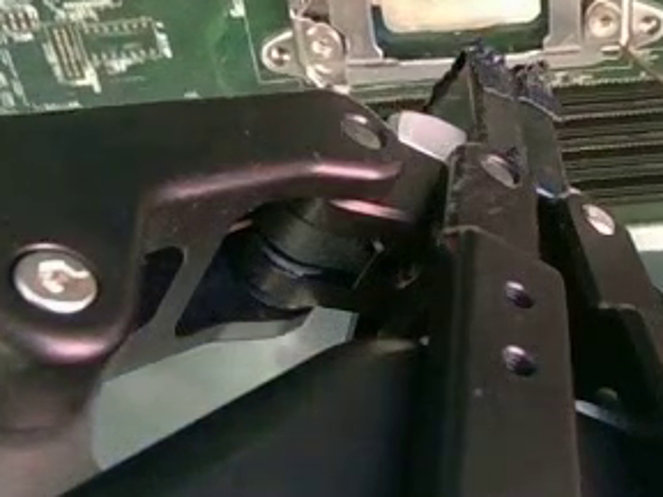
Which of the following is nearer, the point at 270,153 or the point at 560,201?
the point at 270,153

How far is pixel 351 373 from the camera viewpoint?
83mm

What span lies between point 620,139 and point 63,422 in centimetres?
19.6

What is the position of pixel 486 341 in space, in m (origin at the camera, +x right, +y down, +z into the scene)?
(0.014, 0.008, 0.083)

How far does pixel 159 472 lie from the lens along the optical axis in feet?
0.221

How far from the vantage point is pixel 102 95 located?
246 millimetres

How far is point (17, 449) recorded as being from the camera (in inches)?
2.82

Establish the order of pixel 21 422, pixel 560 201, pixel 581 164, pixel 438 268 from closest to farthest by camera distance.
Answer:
pixel 21 422
pixel 438 268
pixel 560 201
pixel 581 164

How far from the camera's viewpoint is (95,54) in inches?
9.40

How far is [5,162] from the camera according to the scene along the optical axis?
0.263ft

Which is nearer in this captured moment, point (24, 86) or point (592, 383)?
point (592, 383)

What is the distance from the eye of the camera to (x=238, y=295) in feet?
0.356

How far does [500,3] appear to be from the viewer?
0.691ft

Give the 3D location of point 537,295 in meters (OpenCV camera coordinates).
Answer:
(0.021, 0.005, 0.093)

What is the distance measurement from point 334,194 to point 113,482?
0.154ft

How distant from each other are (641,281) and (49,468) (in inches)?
2.84

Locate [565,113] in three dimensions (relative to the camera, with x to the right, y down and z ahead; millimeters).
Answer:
(61, -35, 234)

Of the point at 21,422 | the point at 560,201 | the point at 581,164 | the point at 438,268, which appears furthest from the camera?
the point at 581,164

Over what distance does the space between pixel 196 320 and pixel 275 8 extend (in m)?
0.139

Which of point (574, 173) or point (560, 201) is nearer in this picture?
point (560, 201)

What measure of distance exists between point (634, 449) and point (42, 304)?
0.055 meters

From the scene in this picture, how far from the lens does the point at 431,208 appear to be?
115 millimetres
